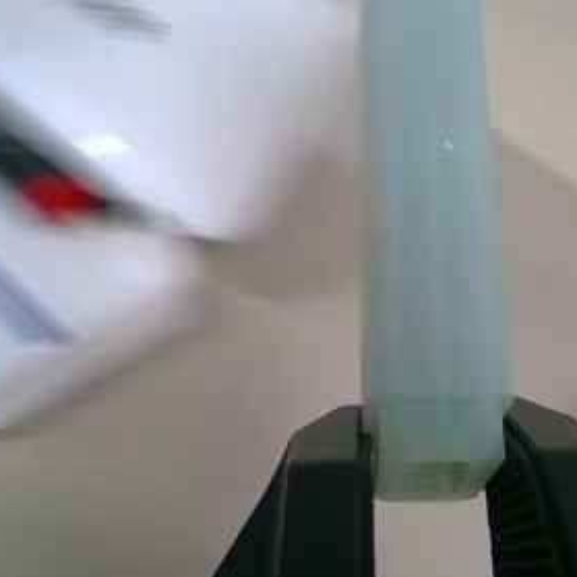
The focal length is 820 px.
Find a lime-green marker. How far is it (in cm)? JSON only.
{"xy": [437, 375], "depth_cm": 8.8}
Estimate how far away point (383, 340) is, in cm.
9.0
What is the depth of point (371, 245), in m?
0.093
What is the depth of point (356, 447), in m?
0.080
